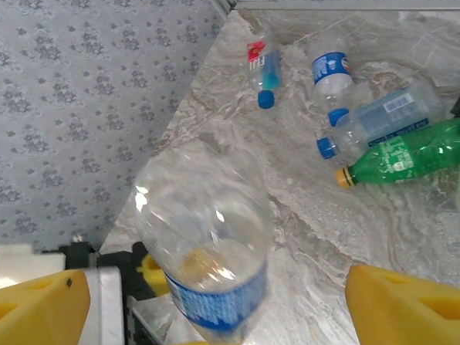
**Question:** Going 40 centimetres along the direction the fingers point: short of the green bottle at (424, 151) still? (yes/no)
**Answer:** no

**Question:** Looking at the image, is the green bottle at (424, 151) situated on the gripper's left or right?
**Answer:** right

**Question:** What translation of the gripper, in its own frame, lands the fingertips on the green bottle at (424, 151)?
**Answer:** 25.3 centimetres to the right, 6.3 centimetres down and 26.2 centimetres forward

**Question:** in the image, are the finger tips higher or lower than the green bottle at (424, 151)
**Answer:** lower

